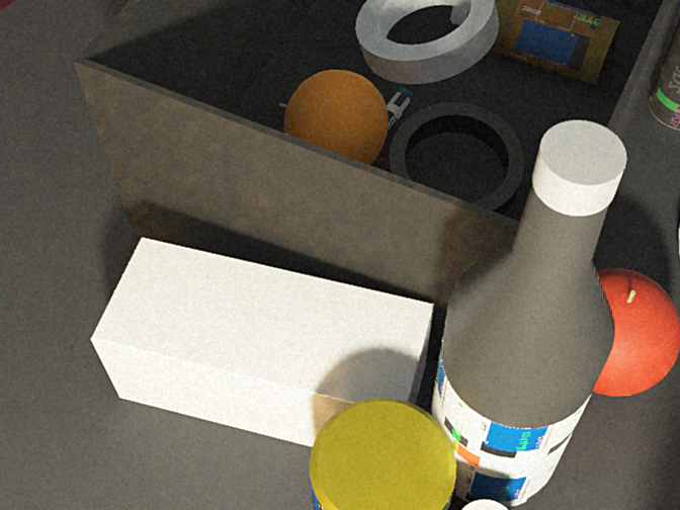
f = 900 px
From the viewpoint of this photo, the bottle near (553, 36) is 714 mm away.
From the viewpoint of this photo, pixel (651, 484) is 554 mm away.
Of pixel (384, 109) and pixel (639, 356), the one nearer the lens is pixel (639, 356).
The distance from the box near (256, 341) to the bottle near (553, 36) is 366 mm.
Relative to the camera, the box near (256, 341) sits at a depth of 525 mm.
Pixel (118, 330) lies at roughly 531 mm from the camera.
